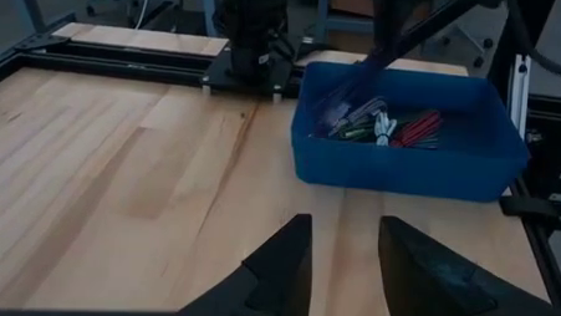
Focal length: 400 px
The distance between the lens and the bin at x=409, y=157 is 0.415 m.
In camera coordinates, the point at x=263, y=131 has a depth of 0.541 m.
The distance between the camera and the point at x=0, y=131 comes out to 0.533 m.
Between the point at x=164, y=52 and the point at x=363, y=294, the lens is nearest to the point at x=363, y=294.
